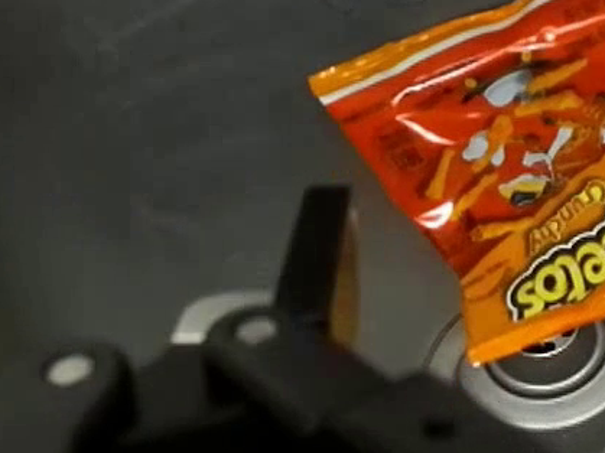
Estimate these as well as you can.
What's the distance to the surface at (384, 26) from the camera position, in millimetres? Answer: 353 mm.
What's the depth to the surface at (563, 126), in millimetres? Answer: 333 mm.
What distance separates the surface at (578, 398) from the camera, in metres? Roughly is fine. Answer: 0.46 m.
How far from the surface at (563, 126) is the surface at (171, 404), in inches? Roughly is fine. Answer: 10 in.
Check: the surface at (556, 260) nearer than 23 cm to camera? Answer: No.
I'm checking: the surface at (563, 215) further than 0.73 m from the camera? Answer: No.
